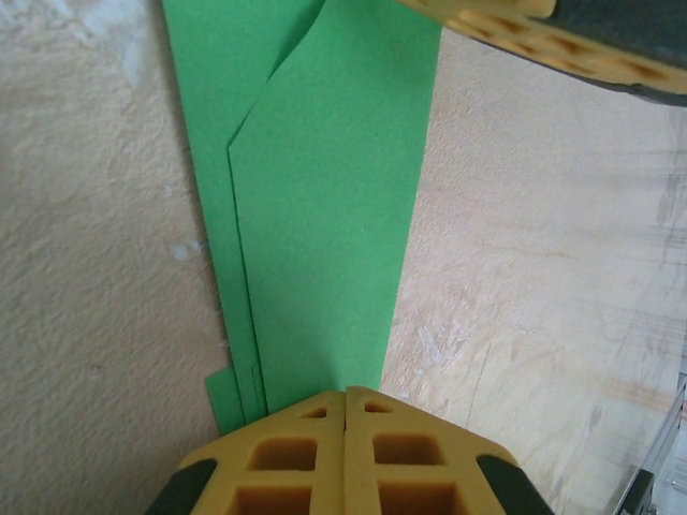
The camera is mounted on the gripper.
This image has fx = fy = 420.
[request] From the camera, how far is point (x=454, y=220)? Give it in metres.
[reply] 0.119
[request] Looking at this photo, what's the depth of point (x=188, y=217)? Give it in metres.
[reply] 0.067
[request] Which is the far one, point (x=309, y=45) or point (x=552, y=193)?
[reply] point (x=552, y=193)
